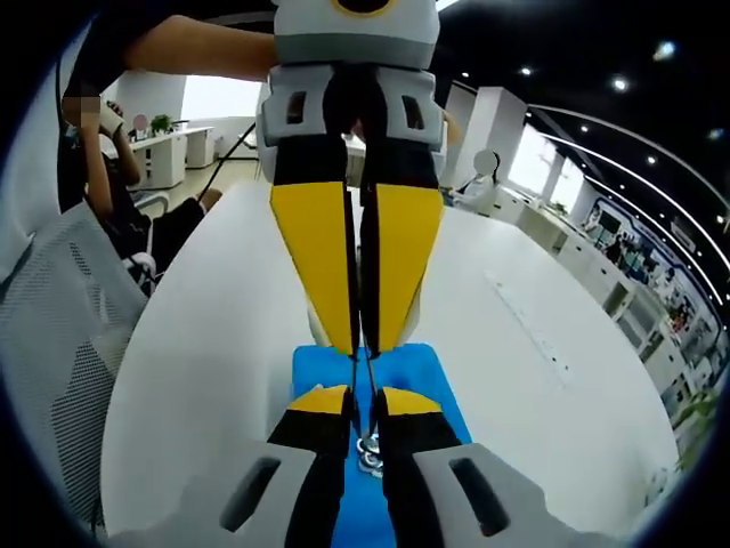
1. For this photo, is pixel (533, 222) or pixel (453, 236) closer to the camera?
Pixel (453, 236)
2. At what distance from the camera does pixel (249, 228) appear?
40.2 centimeters
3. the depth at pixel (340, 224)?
6.9 centimeters
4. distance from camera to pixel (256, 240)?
37.7 centimeters
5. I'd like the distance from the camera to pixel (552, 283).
56.2 centimeters
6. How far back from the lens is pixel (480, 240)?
64.7 centimeters
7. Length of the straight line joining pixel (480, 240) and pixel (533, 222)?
264.3 centimeters
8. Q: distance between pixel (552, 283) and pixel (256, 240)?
76.5 centimeters
